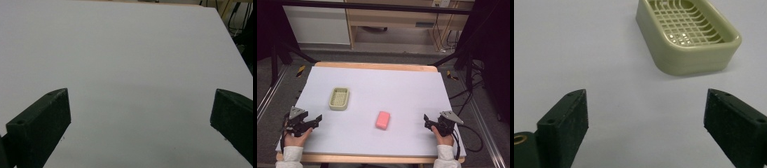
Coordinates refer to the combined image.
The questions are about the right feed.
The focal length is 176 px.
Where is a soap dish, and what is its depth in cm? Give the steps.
Location: (686, 31)
Edges: (642, 34), (739, 34)
Apparent size = 739 - 642 = 97 px
True size: about 10.2 cm
Distance from the camera = focal length * true size / apparent size = 176 * 10.2 / 97 = 18.5 cm
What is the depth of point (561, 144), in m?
0.067
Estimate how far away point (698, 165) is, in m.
0.130
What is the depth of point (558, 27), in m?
0.217
